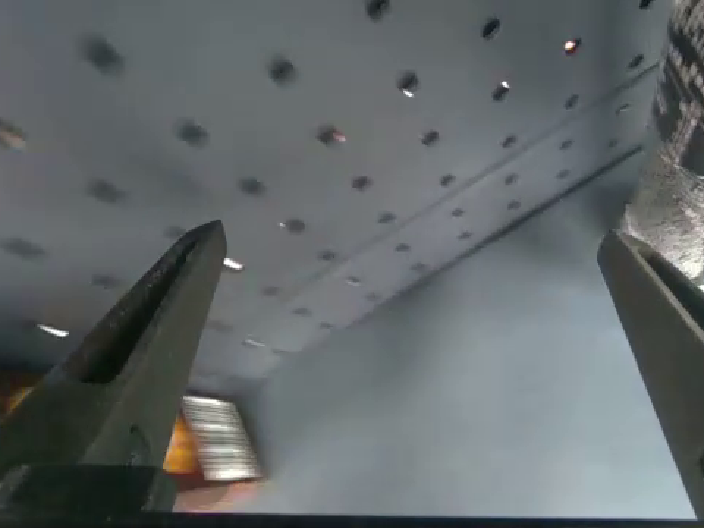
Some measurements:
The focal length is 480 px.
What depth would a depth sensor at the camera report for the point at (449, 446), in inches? 7.8
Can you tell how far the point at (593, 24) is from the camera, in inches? 5.4
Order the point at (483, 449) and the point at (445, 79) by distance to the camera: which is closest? point at (445, 79)
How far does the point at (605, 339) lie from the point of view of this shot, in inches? 7.6
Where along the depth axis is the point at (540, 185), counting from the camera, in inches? 8.1
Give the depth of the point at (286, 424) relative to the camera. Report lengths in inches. 8.9
